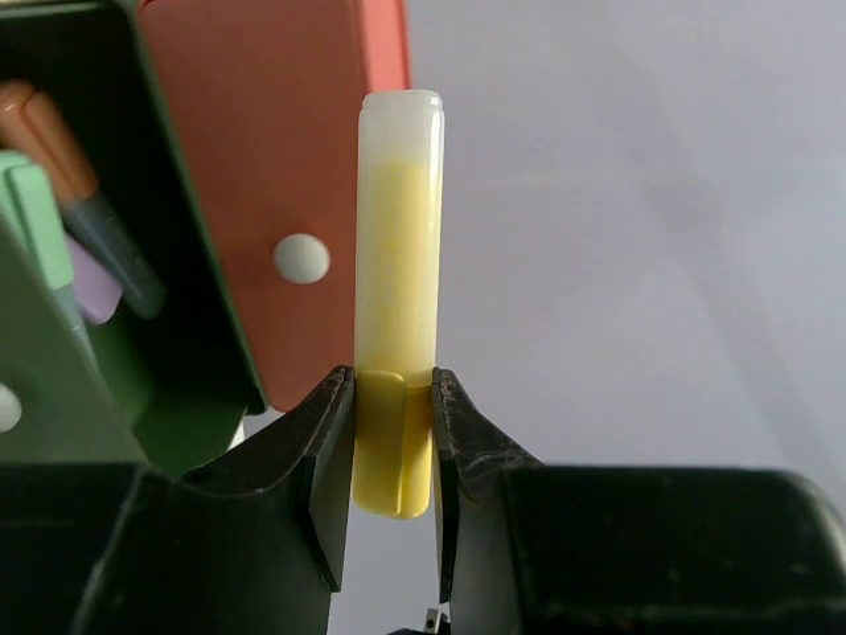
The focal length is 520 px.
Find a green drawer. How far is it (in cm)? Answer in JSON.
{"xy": [172, 382], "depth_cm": 27.1}
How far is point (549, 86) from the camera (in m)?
0.550
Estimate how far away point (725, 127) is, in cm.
54.4
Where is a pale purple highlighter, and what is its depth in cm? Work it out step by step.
Pixel: (98, 291)
Edge pixels: (69, 235), (110, 318)
Size in the image = sqrt((110 - 69)^2 + (318 - 235)^2) = 93 px
Real size: about 3.8 cm
Depth = focal length * real size / size in the image = 520 * 3.8 / 93 = 21.2 cm
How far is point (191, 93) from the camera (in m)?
0.176
